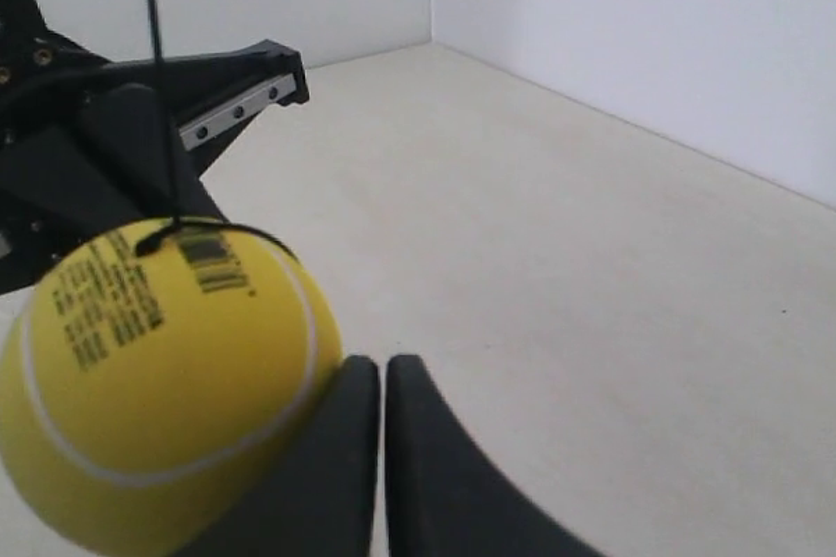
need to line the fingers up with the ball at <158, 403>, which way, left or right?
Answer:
Confirmed: left.
